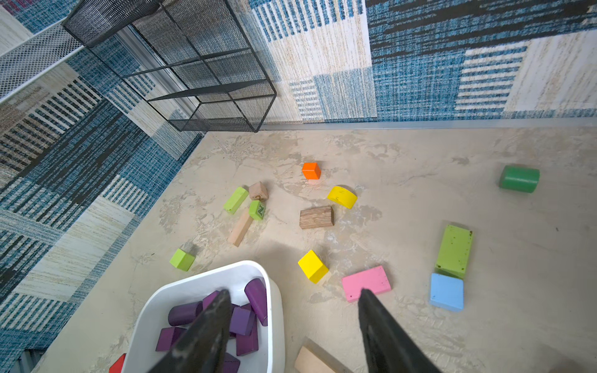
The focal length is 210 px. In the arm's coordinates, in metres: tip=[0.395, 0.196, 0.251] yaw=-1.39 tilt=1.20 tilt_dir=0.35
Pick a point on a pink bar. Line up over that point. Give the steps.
Pink bar: at (372, 278)
Spot straight below the gripper: (369, 351)
Gap right in the image ~ 0.022 m
Gap up in the image ~ 0.073 m
Image right, in the arm's axes = (cos(yaw), sin(yaw)) = (cos(-1.39), sin(-1.39)) = (0.180, -0.984)
Image up, in the arm's axes = (-sin(yaw), cos(yaw)) = (0.984, 0.180)
Move = gap right * image right + gap up * image up = 0.022 * (0.180, -0.984) + 0.073 * (0.984, 0.180) = (0.076, -0.009) m
New position = tip + move = (0.395, 0.196) + (0.076, -0.009) = (0.471, 0.187) m
Length of the move = sqrt(0.076**2 + (-0.009)**2) = 0.077 m
Lined up already (within 0.02 m)? 0.077 >= 0.02, so no
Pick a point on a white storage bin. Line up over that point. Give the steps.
White storage bin: at (231, 277)
Spot straight below the gripper: (369, 351)
Gap right in the image ~ -0.200 m
Gap up in the image ~ 0.092 m
Image right, in the arm's axes = (cos(yaw), sin(yaw)) = (cos(-1.39), sin(-1.39)) = (0.180, -0.984)
Image up, in the arm's axes = (-sin(yaw), cos(yaw)) = (0.984, 0.180)
Move = gap right * image right + gap up * image up = -0.200 * (0.180, -0.984) + 0.092 * (0.984, 0.180) = (0.055, 0.213) m
New position = tip + move = (0.395, 0.196) + (0.055, 0.213) = (0.450, 0.409) m
Length of the move = sqrt(0.055**2 + 0.213**2) = 0.220 m
Lined up already (within 0.02 m)? 0.220 >= 0.02, so no
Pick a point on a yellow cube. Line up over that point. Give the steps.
Yellow cube: at (313, 267)
Spot straight below the gripper: (369, 351)
Gap right in the image ~ -0.056 m
Gap up in the image ~ 0.093 m
Image right, in the arm's axes = (cos(yaw), sin(yaw)) = (cos(-1.39), sin(-1.39)) = (0.180, -0.984)
Image up, in the arm's axes = (-sin(yaw), cos(yaw)) = (0.984, 0.180)
Move = gap right * image right + gap up * image up = -0.056 * (0.180, -0.984) + 0.093 * (0.984, 0.180) = (0.081, 0.072) m
New position = tip + move = (0.395, 0.196) + (0.081, 0.072) = (0.476, 0.268) m
Length of the move = sqrt(0.081**2 + 0.072**2) = 0.108 m
Lined up already (within 0.02 m)? 0.108 >= 0.02, so no
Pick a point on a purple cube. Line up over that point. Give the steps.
Purple cube: at (171, 334)
Spot straight below the gripper: (369, 351)
Gap right in the image ~ -0.312 m
Gap up in the image ~ 0.022 m
Image right, in the arm's axes = (cos(yaw), sin(yaw)) = (cos(-1.39), sin(-1.39)) = (0.180, -0.984)
Image up, in the arm's axes = (-sin(yaw), cos(yaw)) = (0.984, 0.180)
Move = gap right * image right + gap up * image up = -0.312 * (0.180, -0.984) + 0.022 * (0.984, 0.180) = (-0.035, 0.311) m
New position = tip + move = (0.395, 0.196) + (-0.035, 0.311) = (0.360, 0.507) m
Length of the move = sqrt((-0.035)**2 + 0.311**2) = 0.313 m
Lined up already (within 0.02 m)? 0.313 >= 0.02, so no
